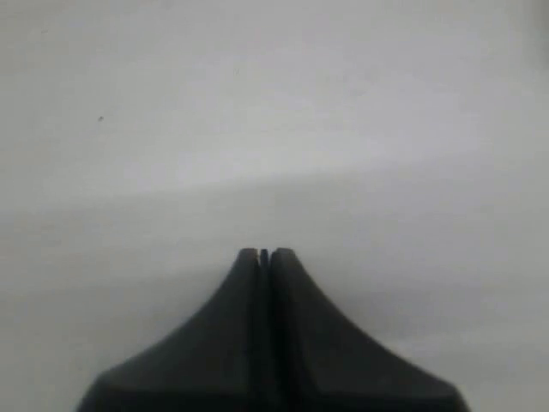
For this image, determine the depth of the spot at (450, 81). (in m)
The depth is 0.265 m.
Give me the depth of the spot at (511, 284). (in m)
The camera is 0.261 m from the spot at (511, 284).
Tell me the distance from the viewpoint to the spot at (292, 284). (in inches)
Estimated at 3.7 in.
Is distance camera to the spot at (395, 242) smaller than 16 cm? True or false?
false
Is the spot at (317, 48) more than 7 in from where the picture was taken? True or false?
true
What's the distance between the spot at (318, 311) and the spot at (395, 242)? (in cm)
I get 19.5 cm.
